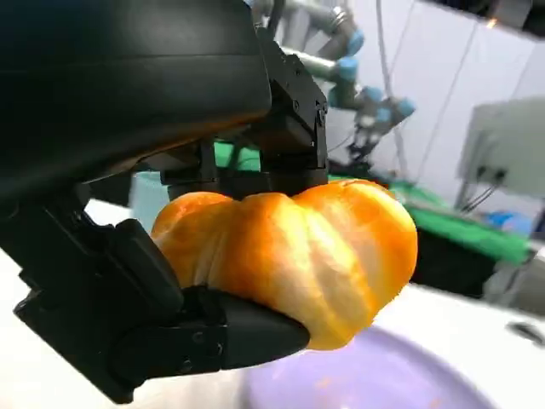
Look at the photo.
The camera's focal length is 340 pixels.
Question: Distance of the spot at pixel [512, 91] from camera < 1.1m? Answer yes or no.
Answer: No.

Question: From the camera, how far is the plate at [382, 376] in meters?
Answer: 0.27

Question: Between the spot at pixel [374, 76] and the spot at pixel [529, 232], which is further from where the shot was taken?
Answer: spot at pixel [374, 76]

Question: What's the depth of the spot at pixel [454, 63] in this frame in meters?
Answer: 1.67

Question: Any idea how far the spot at pixel [454, 63] is from the plate at [382, 376] in meters?
Answer: 1.82

Question: Distance from the spot at pixel [531, 112] to the spot at pixel [529, 232] in meters?
Answer: 0.40

Question: How far does the spot at pixel [468, 77] sit from the spot at pixel [374, 76] in meters?
Answer: 0.48

Question: Tell me the distance from the viewpoint to the spot at pixel [486, 153]. (Unit: meters)
Answer: 1.26

